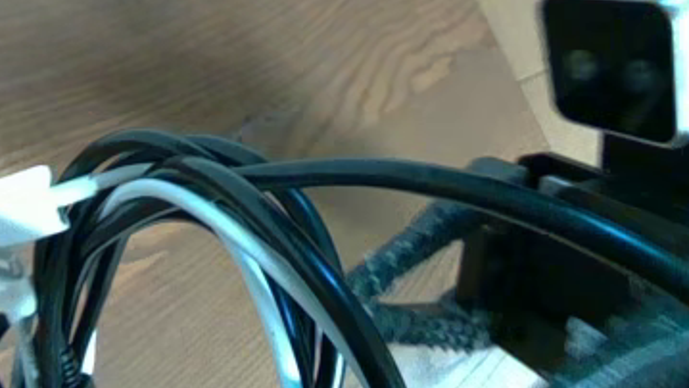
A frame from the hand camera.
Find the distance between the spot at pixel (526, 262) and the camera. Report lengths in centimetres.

That's 21.3 centimetres.

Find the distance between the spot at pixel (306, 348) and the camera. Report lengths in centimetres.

That's 9.5 centimetres.

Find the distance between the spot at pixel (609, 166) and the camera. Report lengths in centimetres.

That's 20.6 centimetres.

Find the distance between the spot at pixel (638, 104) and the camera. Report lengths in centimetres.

That's 16.9 centimetres.

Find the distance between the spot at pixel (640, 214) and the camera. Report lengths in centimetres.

That's 17.8 centimetres.

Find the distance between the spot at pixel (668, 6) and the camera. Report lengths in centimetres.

That's 14.8 centimetres.

